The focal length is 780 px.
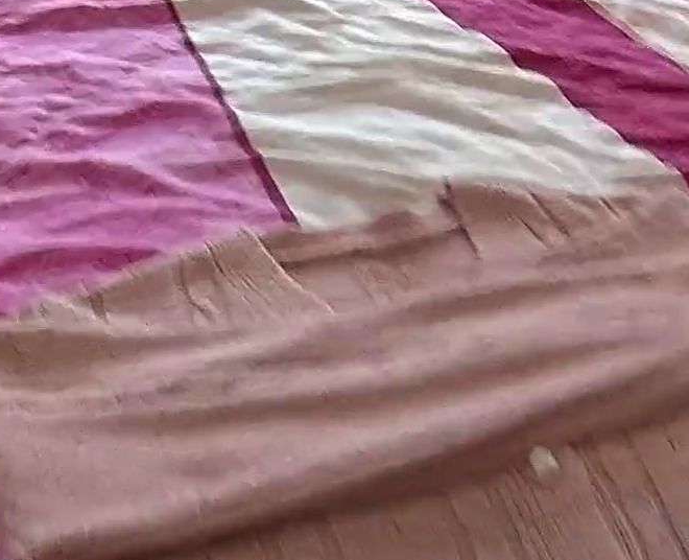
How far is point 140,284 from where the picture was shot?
43.0 centimetres

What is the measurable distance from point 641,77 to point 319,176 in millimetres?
366

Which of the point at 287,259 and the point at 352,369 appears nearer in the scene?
the point at 352,369

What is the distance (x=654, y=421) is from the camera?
0.341 metres

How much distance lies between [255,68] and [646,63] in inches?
15.40

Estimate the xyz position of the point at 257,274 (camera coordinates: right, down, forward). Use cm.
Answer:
(-4.9, -0.3, 44.1)

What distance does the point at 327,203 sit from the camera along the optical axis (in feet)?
1.725

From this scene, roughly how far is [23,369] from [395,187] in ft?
0.902

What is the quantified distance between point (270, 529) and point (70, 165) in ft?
1.270

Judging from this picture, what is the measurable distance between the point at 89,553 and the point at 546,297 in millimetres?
272

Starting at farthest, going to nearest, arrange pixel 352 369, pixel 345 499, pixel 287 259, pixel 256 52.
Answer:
pixel 256 52 → pixel 287 259 → pixel 352 369 → pixel 345 499

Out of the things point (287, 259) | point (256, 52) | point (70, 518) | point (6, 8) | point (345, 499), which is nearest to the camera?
point (70, 518)

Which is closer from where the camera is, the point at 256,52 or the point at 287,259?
the point at 287,259

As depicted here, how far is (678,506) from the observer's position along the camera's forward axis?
306mm

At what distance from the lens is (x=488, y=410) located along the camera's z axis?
12.99 inches

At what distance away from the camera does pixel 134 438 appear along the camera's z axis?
0.322 metres

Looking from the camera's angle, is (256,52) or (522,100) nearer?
(522,100)

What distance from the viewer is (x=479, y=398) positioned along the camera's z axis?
341 millimetres

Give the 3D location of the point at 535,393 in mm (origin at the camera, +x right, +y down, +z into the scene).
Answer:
(86, 48, 341)

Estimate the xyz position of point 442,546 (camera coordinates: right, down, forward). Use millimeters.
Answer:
(40, 103, 293)

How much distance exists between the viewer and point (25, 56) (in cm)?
81.1

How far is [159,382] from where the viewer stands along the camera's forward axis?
1.155 feet

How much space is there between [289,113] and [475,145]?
160 millimetres
